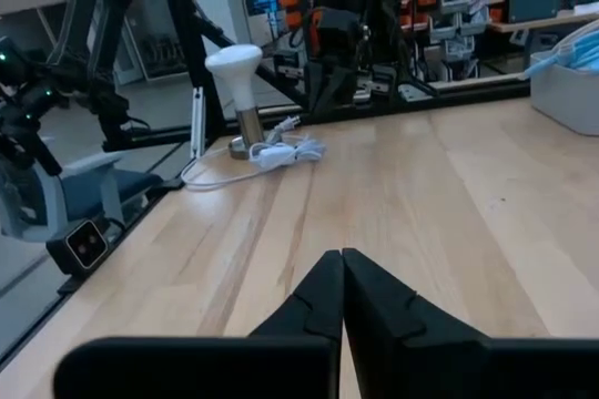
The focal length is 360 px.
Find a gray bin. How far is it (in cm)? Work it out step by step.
Location: (585, 100)
Edges: (593, 134), (595, 75)
Span in pixels = √((595 − 593)² + (134 − 75)²) = 59 px
Real span ≈ 7.6 cm
Distance = focal length × real span / span in pixels = 360 × 7.6 / 59 = 46.4 cm
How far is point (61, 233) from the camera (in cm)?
38.0
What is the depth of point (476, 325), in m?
0.25
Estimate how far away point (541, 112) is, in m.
0.58
